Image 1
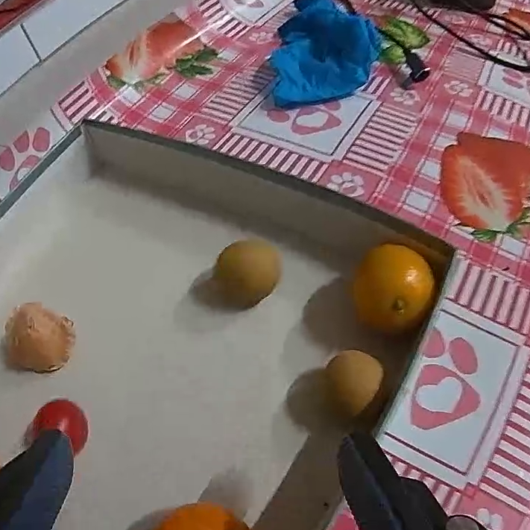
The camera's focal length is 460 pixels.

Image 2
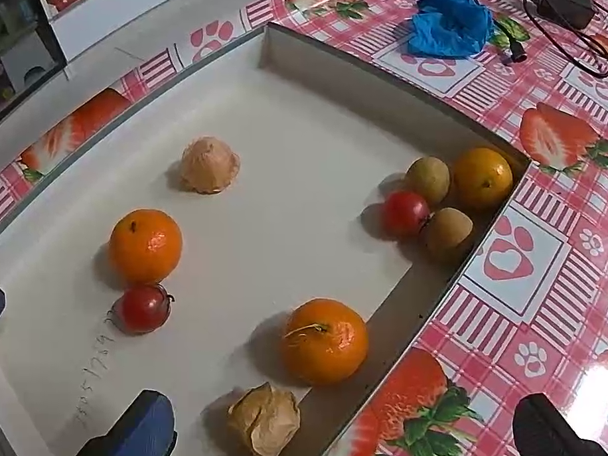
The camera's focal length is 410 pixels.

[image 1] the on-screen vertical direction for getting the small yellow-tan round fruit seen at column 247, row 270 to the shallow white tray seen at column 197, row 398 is down
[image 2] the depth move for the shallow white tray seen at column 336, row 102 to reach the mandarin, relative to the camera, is closer
